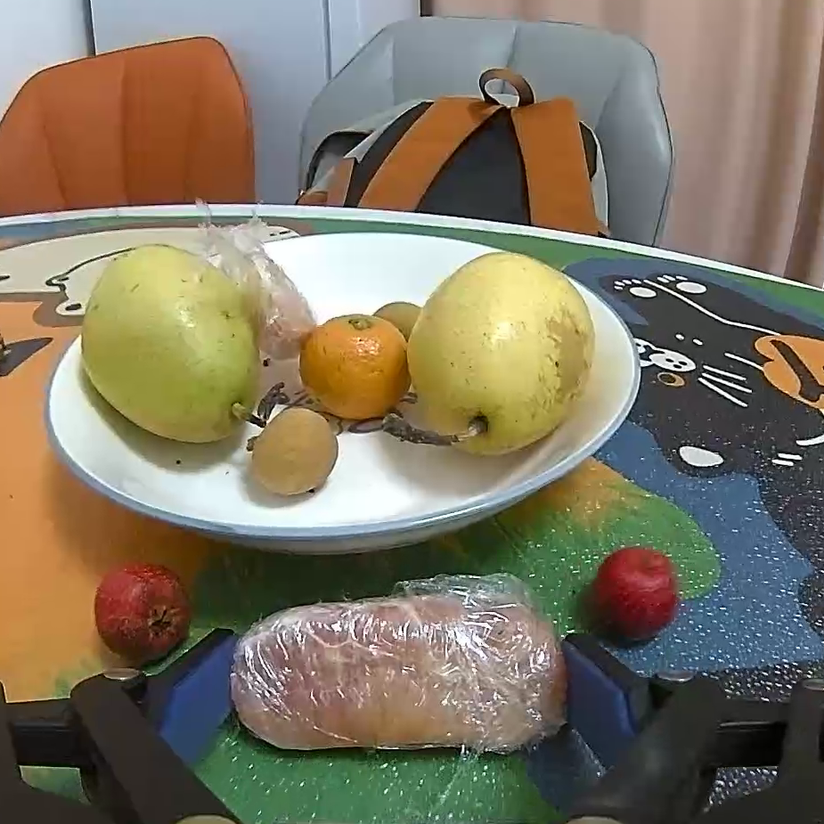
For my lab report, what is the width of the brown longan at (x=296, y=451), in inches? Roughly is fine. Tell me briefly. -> It measures about 1 inch.
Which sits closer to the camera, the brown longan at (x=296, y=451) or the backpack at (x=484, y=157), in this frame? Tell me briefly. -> It looks like the brown longan is nearer.
